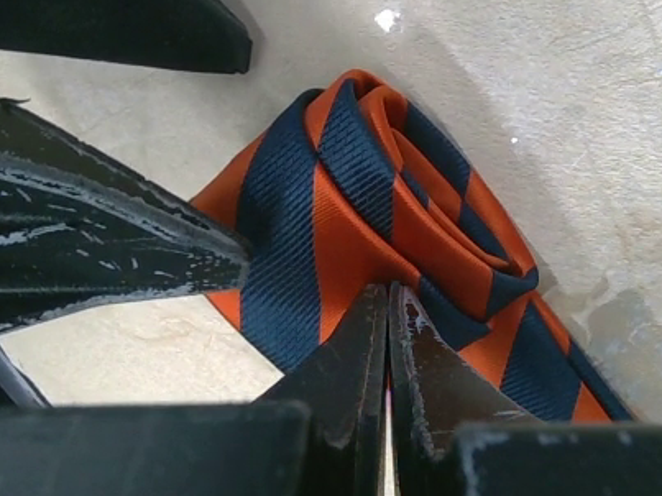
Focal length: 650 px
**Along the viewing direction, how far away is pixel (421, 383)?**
about 0.090 meters

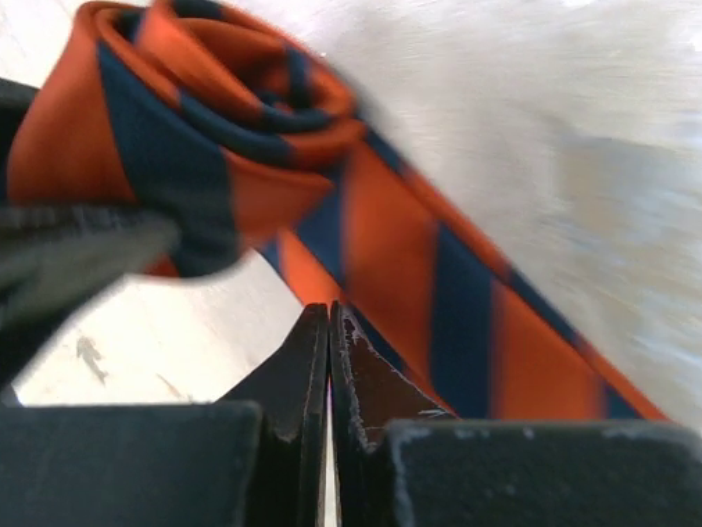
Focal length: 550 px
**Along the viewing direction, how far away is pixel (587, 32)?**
about 0.122 meters

